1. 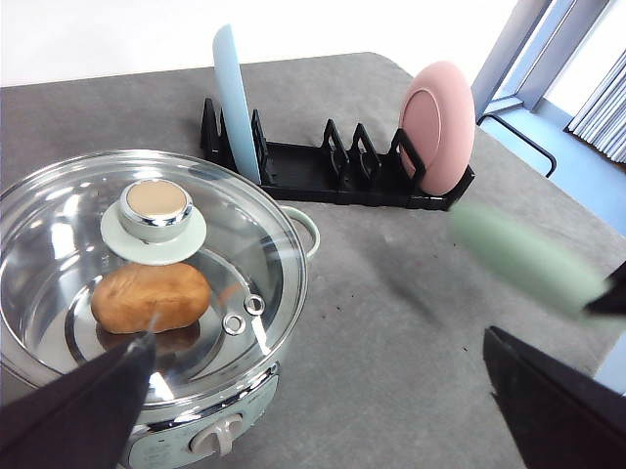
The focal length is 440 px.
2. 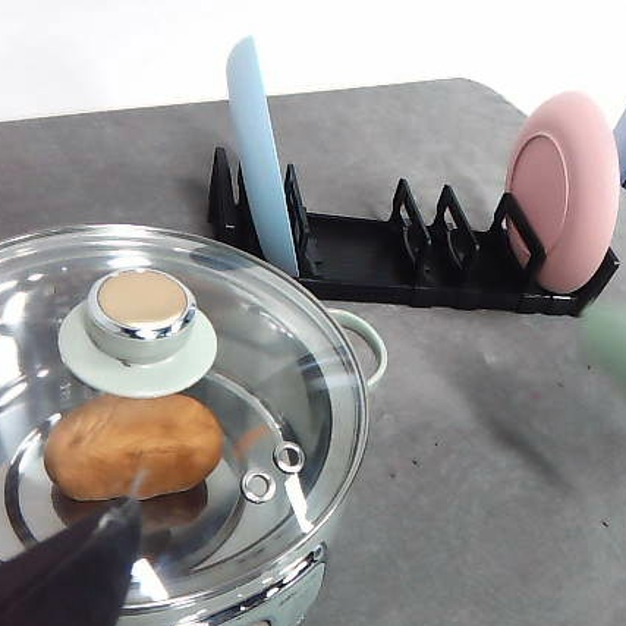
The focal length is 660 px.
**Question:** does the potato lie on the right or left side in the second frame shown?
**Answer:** left

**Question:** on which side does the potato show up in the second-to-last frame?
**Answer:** left

